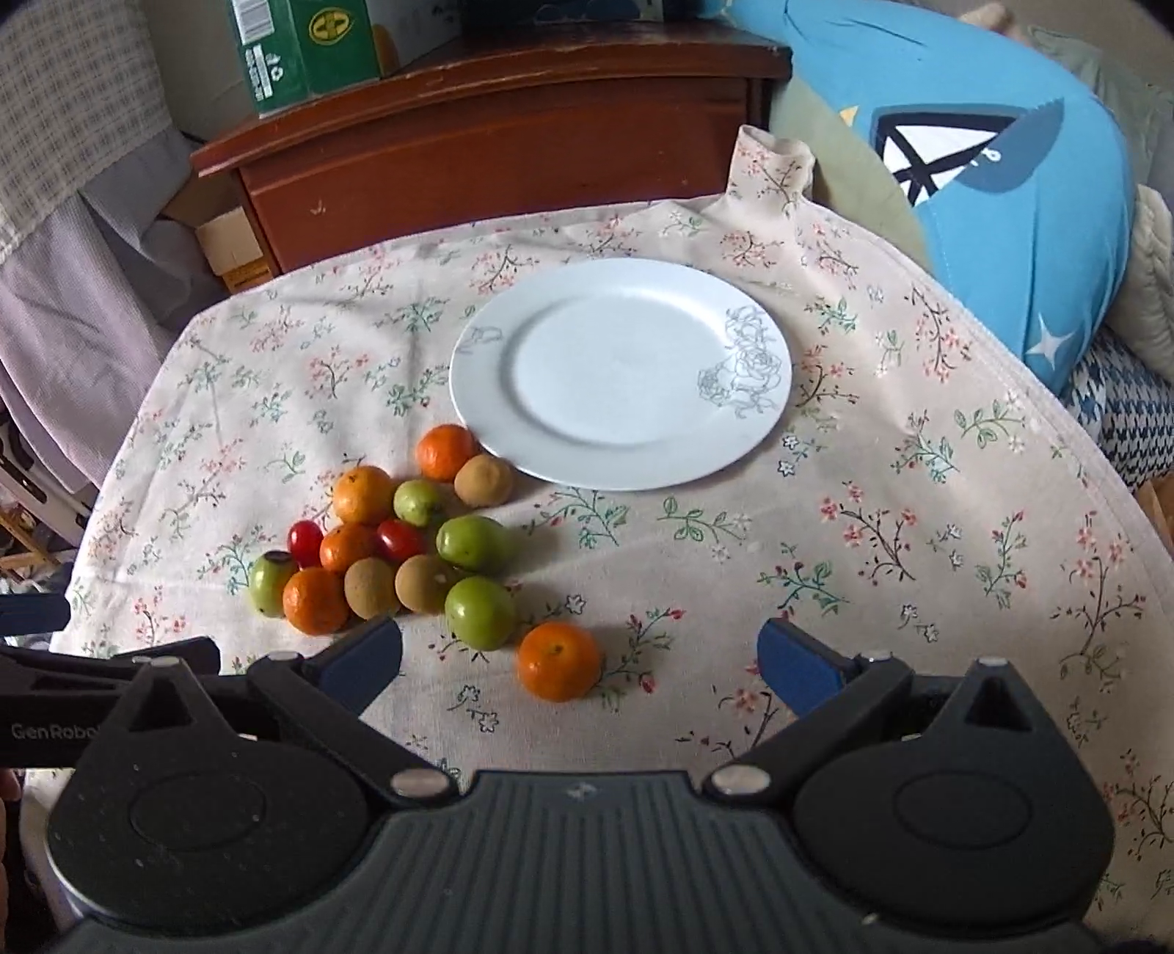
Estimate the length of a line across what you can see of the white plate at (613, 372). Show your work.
Actual size ≈ 20.1 cm
Edges: (450, 374), (790, 374)
Size in pixels = 790 - 450 = 340 px
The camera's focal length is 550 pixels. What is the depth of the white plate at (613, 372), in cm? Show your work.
Distance = focal length * actual size / size in pixels = 550 * 20.1 / 340 = 32.5 cm
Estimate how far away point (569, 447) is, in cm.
28.5
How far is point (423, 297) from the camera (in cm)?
39.5
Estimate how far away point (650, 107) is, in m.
0.352
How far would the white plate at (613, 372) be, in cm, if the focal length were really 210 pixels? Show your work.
Distance = focal length * actual size / size in pixels = 210 * 20.1 / 340 = 12.4 cm
